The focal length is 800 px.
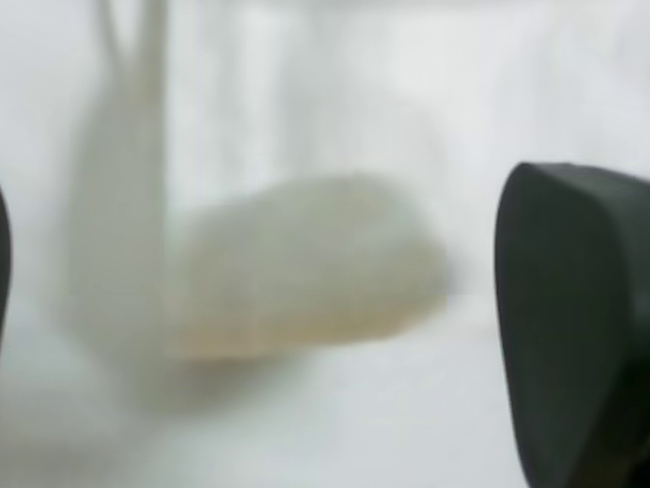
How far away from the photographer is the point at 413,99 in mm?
142

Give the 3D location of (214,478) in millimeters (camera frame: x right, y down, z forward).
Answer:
(-22, 47, 157)

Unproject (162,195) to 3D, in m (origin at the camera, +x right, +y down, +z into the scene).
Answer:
(-0.030, -0.009, 0.147)

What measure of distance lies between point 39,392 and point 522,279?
104 mm

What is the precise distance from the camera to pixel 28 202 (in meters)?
0.150

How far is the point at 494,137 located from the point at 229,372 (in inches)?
2.57

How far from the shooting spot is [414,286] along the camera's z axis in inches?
5.77

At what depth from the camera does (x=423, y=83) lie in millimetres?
141

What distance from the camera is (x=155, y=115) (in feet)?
0.477

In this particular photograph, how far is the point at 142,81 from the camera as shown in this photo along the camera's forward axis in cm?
14.5

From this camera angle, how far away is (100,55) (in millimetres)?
145

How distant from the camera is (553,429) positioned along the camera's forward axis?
0.085 meters

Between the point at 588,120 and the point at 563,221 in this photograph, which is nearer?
the point at 563,221

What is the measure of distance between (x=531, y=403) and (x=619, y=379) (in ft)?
0.060

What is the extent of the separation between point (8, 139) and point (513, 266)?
99mm

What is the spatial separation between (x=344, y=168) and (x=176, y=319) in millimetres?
43

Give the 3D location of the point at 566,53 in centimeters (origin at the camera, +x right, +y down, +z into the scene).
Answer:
(4.1, -3.2, 14.1)

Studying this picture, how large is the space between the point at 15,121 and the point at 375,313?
76 mm

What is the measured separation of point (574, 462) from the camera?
3.16 inches

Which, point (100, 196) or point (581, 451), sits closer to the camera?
point (581, 451)
